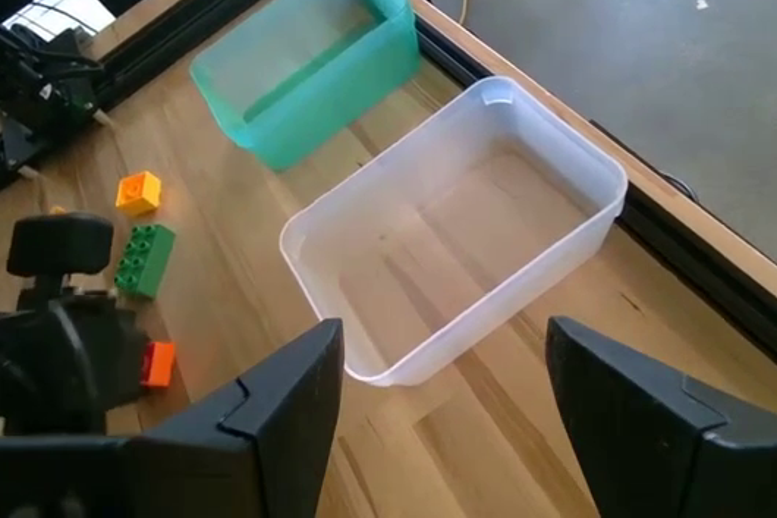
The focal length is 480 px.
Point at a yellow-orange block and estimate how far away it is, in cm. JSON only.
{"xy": [140, 187], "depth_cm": 44.8}
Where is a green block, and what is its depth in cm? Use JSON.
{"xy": [140, 270], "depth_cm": 40.5}
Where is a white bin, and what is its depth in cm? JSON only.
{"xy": [427, 248], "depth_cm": 34.8}
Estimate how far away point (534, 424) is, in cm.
27.7
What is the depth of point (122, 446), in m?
0.036
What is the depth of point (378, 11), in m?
0.458
